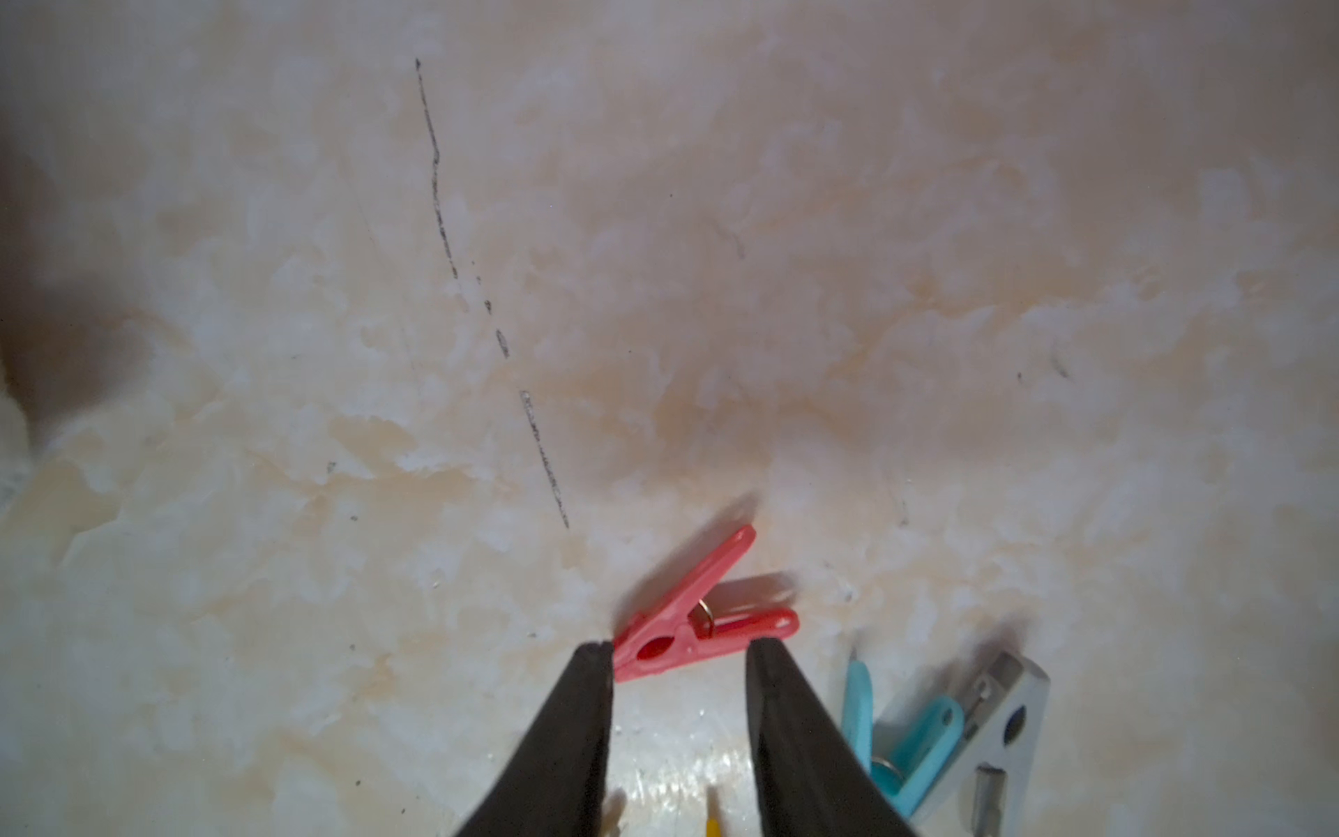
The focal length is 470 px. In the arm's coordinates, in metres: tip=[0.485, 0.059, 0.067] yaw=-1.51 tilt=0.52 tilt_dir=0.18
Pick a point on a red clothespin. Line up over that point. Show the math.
Red clothespin: at (667, 640)
Spot straight below the gripper: (700, 606)
Gap right in the image ≈ -0.011 m
Gap up in the image ≈ -0.010 m
Image right, in the arm's axes = (cos(yaw), sin(yaw)) = (cos(-1.51), sin(-1.51)) = (0.061, -0.998)
Image up, in the arm's axes = (-sin(yaw), cos(yaw)) = (0.998, 0.061)
Move = gap right * image right + gap up * image up = -0.011 * (0.061, -0.998) + (-0.010) * (0.998, 0.061) = (-0.011, 0.010) m
Target = tip + move = (0.485, 0.059) + (-0.011, 0.010) = (0.474, 0.069) m
Distance to move = sqrt((-0.011)^2 + 0.010^2) = 0.015 m
Lined up before moving (within 0.02 m)? 0.015 < 0.02, so yes
